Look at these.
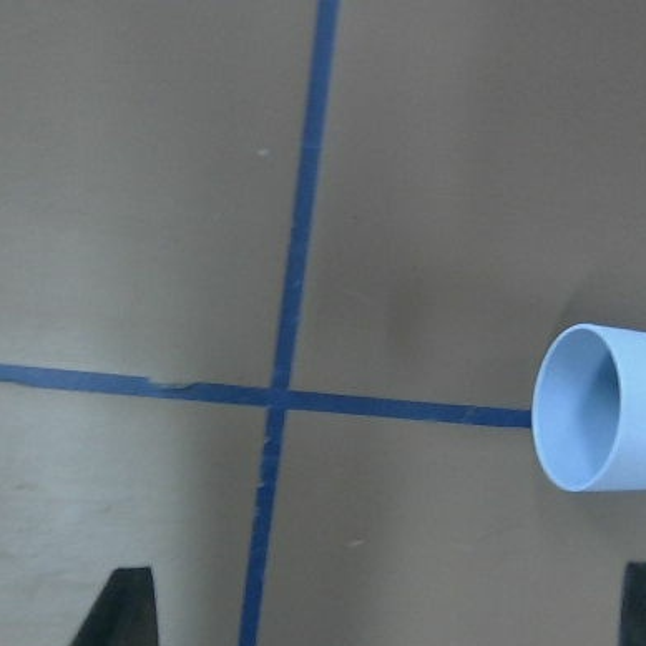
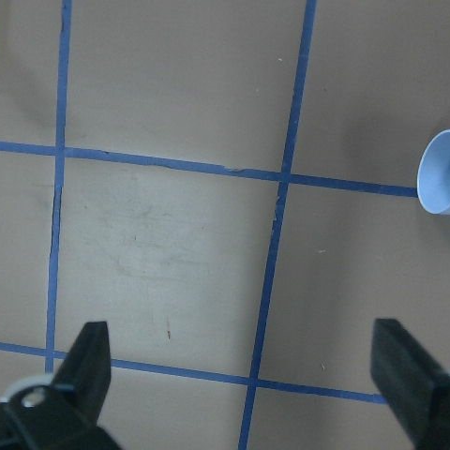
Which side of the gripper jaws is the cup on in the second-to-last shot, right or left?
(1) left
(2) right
2
